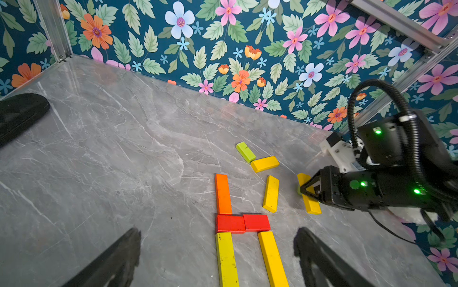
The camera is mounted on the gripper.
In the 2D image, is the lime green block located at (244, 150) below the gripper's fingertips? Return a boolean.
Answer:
False.
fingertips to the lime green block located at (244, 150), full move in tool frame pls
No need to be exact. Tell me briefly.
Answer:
Go 3 inches right, 5 inches down and 14 inches forward.
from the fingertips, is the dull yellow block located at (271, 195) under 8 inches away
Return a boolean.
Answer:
False
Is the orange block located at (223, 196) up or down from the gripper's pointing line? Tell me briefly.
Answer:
Shift down.
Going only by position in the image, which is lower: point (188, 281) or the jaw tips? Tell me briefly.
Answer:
Point (188, 281) is lower in the image.
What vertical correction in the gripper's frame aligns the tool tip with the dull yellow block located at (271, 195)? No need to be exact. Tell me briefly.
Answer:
Move 8 inches down.
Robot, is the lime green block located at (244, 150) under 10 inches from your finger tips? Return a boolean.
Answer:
False
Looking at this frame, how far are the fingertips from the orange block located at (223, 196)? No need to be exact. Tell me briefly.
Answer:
10 inches in a straight line.
